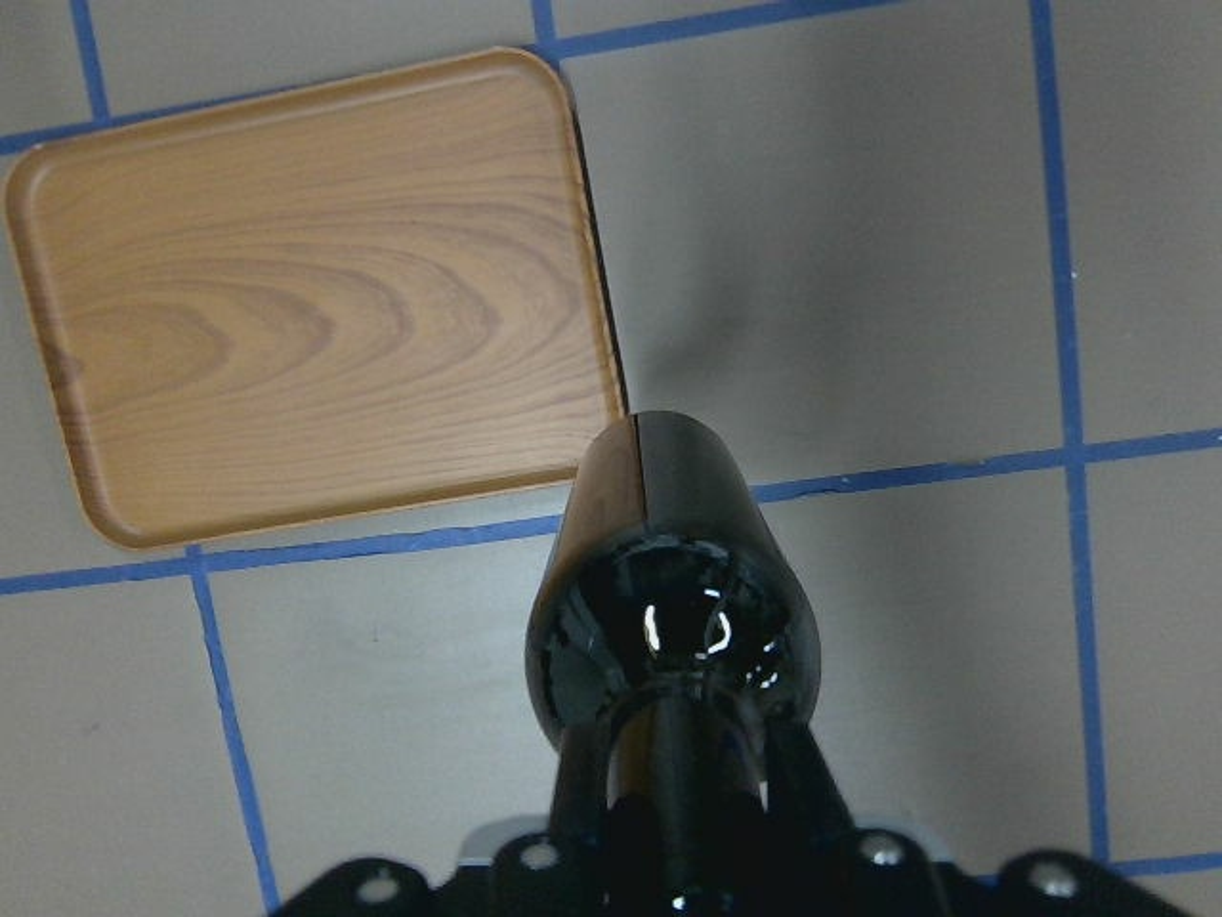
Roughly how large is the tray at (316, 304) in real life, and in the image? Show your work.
Real size ≈ 31.0 cm
Edges: (45, 362), (595, 251)
Apparent size = sqrt((595 - 45)^2 + (362 - 251)^2) = 561 px
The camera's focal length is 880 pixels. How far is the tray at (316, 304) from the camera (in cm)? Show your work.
Depth = focal length * real size / apparent size = 880 * 31.0 / 561 = 48.6 cm
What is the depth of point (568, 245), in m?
0.46
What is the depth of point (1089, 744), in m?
0.49
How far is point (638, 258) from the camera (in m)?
0.46
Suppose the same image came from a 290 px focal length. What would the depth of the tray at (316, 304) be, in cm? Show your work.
Depth = focal length * real size / apparent size = 290 * 31.0 / 561 = 16.0 cm
